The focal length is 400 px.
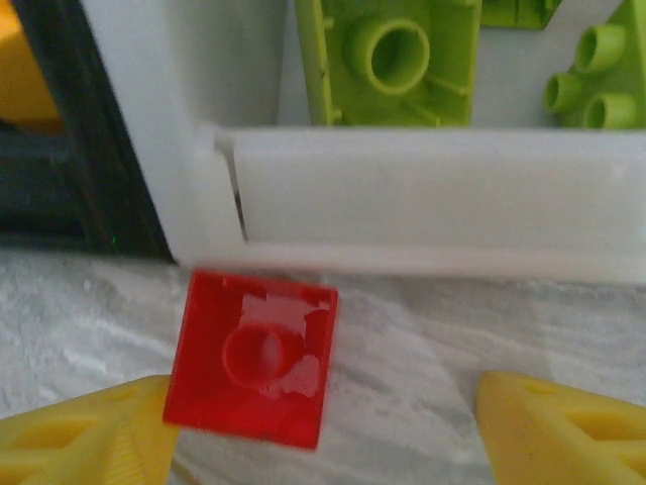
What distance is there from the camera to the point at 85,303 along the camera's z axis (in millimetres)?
111

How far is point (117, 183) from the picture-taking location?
68 millimetres

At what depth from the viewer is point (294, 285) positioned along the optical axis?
0.271 ft

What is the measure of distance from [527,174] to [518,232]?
10mm

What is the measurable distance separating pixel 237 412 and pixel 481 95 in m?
0.10

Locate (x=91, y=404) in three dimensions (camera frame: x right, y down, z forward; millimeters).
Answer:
(-45, 31, 75)

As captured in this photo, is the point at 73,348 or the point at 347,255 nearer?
the point at 347,255

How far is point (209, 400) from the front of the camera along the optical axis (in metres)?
0.09

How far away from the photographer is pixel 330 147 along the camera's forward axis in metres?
0.07

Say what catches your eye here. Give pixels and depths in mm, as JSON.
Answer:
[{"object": "red lego", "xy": [252, 371], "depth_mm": 82}, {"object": "white container", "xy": [425, 202], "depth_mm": 68}]

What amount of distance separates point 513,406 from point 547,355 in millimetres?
27

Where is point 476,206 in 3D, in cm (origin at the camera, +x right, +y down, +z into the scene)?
(2.6, -0.6, 6.7)

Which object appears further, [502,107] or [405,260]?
[502,107]

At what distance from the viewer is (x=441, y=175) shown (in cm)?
6.5

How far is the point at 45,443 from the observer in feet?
0.23

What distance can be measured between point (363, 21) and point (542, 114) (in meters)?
0.06

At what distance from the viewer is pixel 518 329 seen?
3.86 inches

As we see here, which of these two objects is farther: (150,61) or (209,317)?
(209,317)
